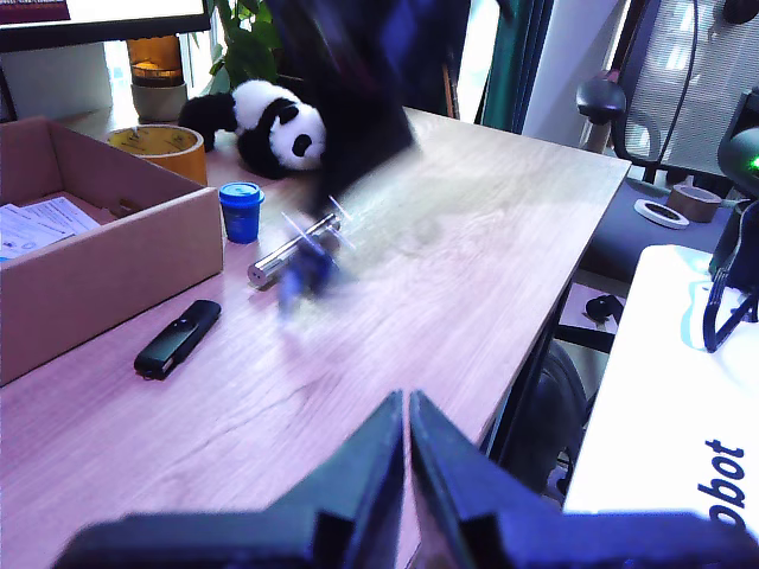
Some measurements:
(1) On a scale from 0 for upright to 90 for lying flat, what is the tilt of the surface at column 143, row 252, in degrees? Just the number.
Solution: 5
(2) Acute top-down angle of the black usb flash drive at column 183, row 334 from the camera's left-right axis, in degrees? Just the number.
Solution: 74
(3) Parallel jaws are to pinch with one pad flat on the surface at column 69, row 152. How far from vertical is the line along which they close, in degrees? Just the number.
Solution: 90
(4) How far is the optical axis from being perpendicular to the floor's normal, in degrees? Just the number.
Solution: 33
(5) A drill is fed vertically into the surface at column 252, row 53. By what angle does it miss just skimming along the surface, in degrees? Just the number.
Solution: 5
